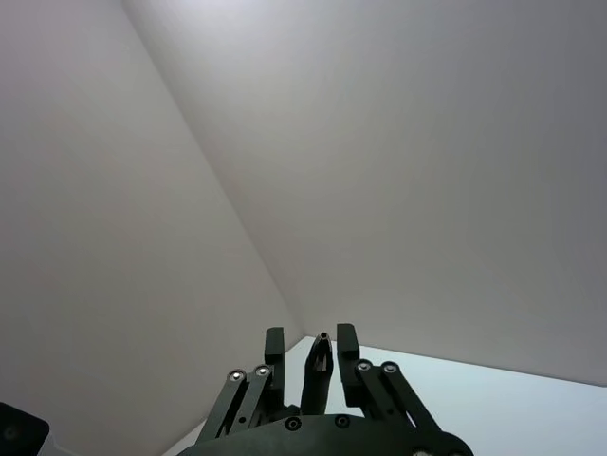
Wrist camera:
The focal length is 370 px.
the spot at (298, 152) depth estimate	70.1 centimetres
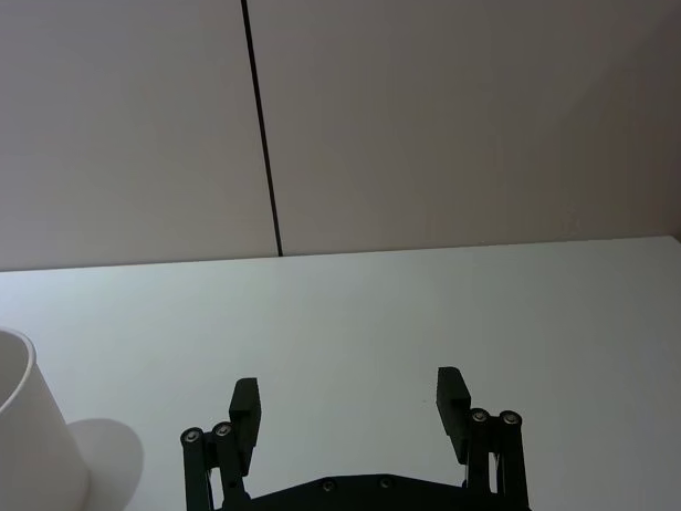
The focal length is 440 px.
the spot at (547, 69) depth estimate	37.7 centimetres
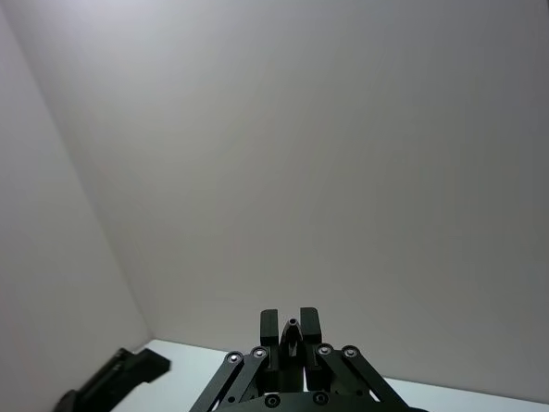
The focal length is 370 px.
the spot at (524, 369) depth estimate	45.8 centimetres
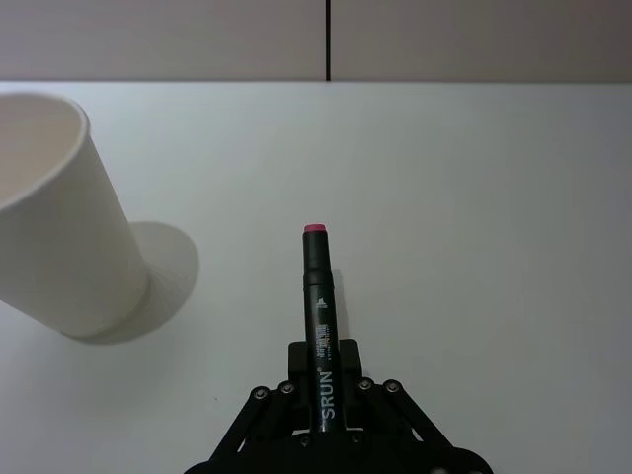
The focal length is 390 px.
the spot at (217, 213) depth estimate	29.2 centimetres
